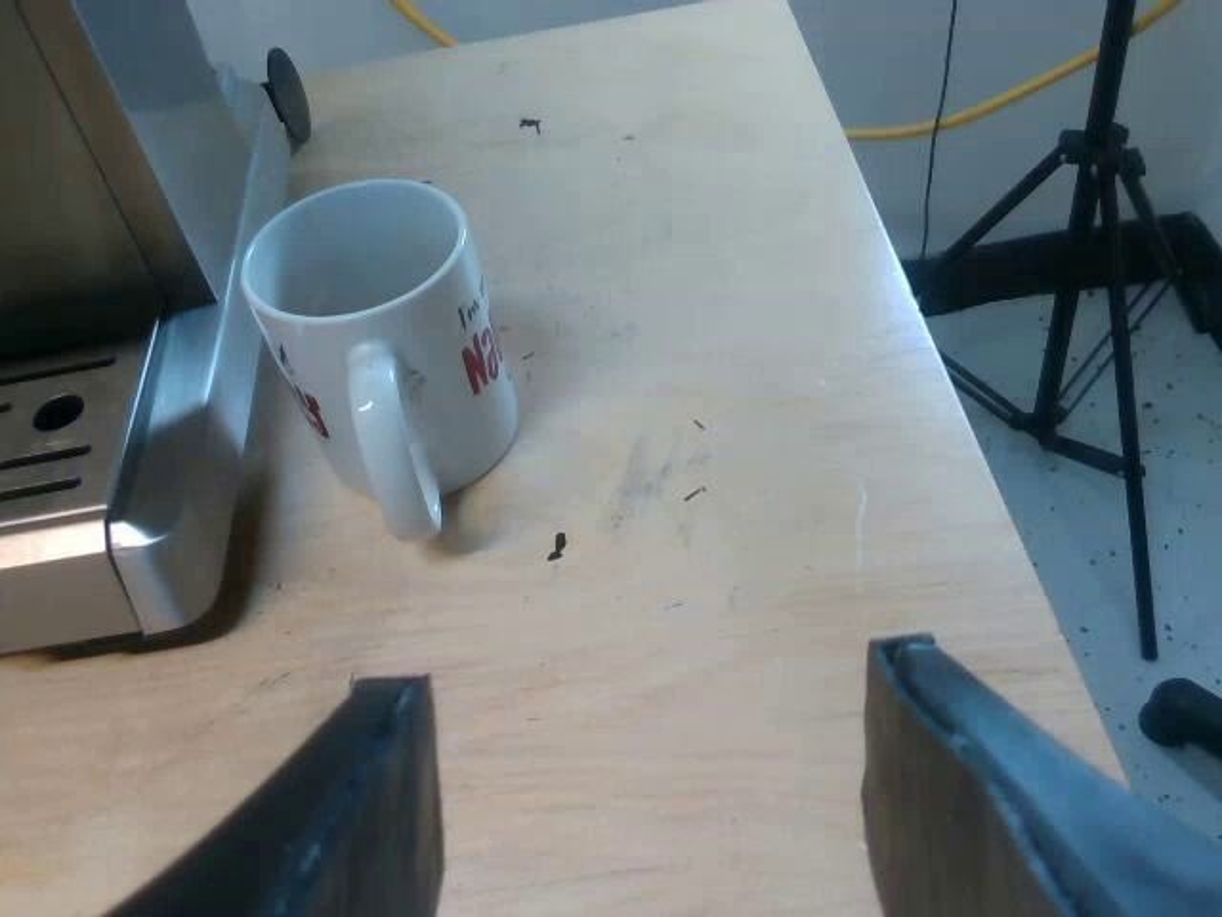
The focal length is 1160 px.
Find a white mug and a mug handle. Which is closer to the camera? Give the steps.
White mug: at (363, 281), depth ≈ 46.3 cm
Mug handle: at (401, 476), depth ≈ 38.8 cm
Depths: 38.8 < 46.3
Answer: mug handle
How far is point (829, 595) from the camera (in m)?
0.41
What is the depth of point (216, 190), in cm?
50.1
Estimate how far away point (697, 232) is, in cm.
55.5
